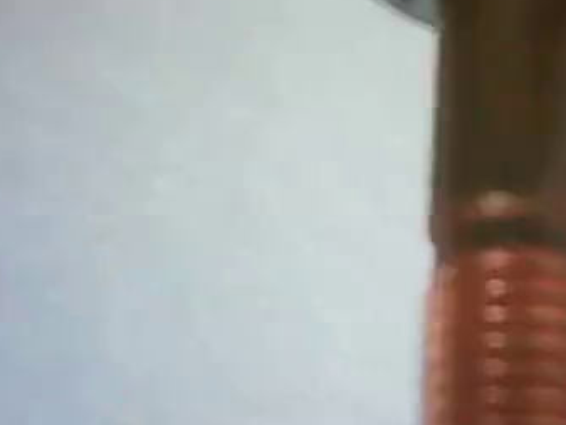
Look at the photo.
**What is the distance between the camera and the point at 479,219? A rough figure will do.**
Approx. 7cm

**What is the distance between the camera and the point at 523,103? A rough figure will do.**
Approx. 7cm

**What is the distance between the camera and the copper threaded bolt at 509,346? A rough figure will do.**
Approx. 7cm

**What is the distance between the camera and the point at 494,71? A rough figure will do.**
Approx. 7cm

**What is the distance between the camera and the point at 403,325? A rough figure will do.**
Approx. 18cm

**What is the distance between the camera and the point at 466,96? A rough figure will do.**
Approx. 8cm

